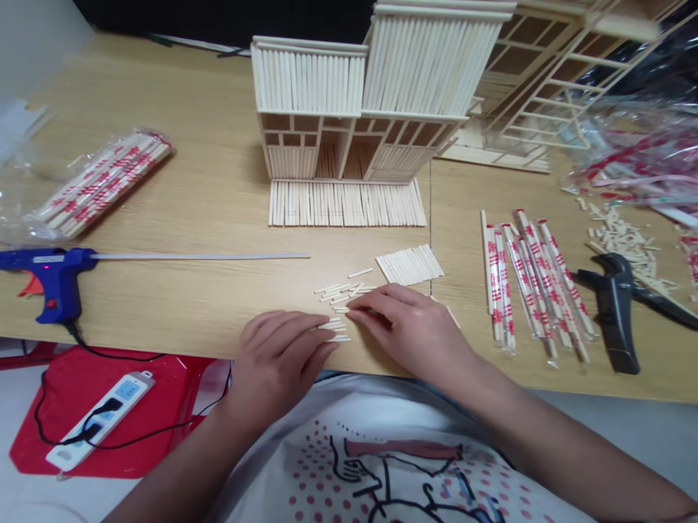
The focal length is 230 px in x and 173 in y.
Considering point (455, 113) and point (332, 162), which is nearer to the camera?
point (455, 113)

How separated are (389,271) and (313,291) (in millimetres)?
101

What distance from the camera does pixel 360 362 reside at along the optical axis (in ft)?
0.855

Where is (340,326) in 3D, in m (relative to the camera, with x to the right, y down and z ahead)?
(-0.011, 0.098, 0.262)

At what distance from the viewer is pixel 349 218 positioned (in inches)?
12.41

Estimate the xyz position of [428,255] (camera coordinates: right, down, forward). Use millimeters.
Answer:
(100, -9, 320)

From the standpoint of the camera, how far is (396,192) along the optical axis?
0.346 metres

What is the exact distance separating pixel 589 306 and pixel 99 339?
23.70 inches

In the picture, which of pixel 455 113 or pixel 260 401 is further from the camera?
pixel 455 113

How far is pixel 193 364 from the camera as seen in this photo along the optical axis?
1.399ft

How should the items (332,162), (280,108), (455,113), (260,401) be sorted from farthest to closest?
(332,162), (455,113), (280,108), (260,401)

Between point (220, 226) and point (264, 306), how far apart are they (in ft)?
0.488

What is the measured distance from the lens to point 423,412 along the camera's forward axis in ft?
0.942

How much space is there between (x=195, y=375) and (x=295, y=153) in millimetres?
564

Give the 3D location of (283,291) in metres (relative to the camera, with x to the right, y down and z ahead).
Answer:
(-0.078, 0.048, 0.265)

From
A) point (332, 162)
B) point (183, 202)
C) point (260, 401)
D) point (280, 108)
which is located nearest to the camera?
point (260, 401)

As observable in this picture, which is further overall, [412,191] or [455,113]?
[412,191]

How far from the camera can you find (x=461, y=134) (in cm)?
41.3

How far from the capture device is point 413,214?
338 millimetres

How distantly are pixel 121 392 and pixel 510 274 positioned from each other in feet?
2.288

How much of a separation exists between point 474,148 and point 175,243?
1.591 ft

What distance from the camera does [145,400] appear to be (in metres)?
0.388

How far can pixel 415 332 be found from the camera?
0.661ft
